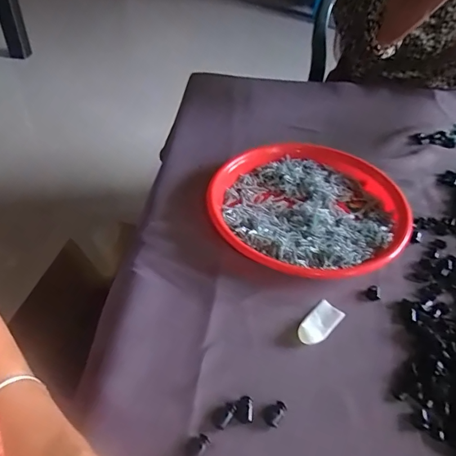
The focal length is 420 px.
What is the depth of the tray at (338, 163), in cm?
52.5
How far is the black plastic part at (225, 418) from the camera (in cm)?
34.8
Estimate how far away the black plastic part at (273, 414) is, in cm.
35.0
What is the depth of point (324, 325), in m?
0.413
